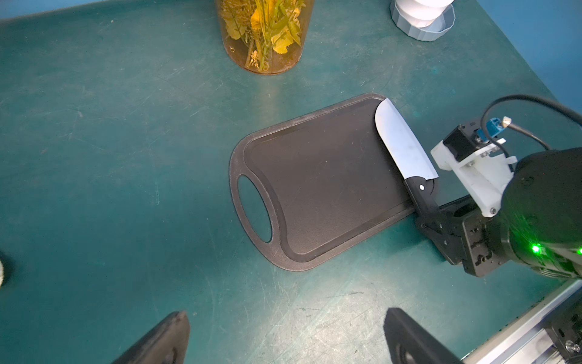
Q: alignment move for the knife?
A: Right by 184mm and up by 7mm.
Q: In the approach direction, what's the distance between the fingertips and the knife?
A: 266mm.
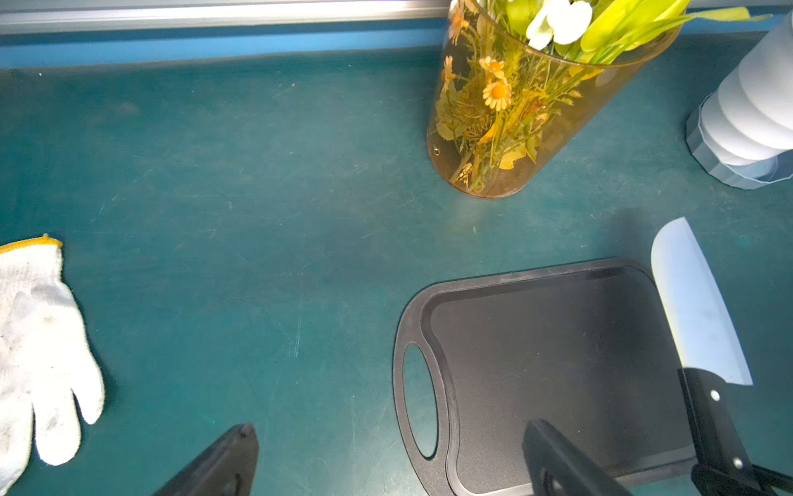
Q: In the approach direction, what's the distance between the fingertips and the black cutting board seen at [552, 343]?
A: 157mm.
